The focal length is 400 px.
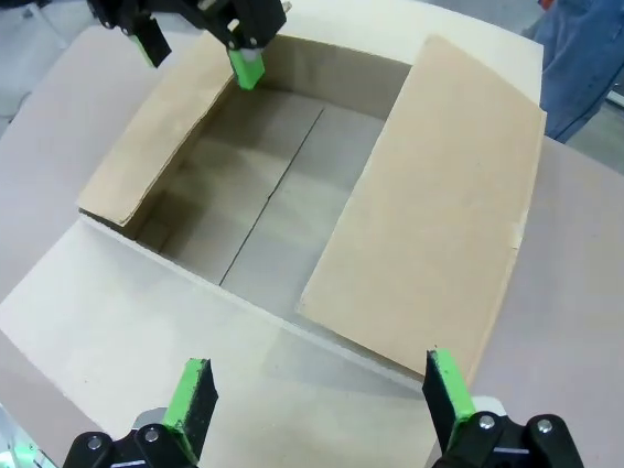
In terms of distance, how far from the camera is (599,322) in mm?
314

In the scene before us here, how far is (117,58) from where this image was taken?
545 mm

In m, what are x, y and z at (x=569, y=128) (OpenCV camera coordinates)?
(0.645, -0.271, 0.829)

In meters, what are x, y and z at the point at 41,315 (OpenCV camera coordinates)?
(-0.212, 0.062, 0.257)

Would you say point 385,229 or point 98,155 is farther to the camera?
point 98,155

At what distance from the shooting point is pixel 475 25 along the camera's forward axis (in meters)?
0.355

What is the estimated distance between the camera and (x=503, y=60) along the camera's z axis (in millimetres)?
329

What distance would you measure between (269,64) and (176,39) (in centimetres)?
22.1

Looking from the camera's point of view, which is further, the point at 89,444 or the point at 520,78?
the point at 520,78

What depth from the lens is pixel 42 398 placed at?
36.4cm

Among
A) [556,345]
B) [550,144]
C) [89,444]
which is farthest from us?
[550,144]

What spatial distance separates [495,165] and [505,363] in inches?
7.13

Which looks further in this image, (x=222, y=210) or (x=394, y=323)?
(x=222, y=210)

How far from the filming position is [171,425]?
9.4 centimetres

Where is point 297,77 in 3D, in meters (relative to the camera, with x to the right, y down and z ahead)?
(-0.016, -0.177, 0.427)

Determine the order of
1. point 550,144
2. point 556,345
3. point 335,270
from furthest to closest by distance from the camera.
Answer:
1. point 550,144
2. point 556,345
3. point 335,270

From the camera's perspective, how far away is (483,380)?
0.316 meters

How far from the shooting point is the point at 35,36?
2.184 m

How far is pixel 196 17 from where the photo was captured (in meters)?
0.202

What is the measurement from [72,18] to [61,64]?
2.230 metres

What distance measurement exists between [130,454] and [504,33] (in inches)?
17.81

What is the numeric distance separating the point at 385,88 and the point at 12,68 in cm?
296.6

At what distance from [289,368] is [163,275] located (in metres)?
0.119
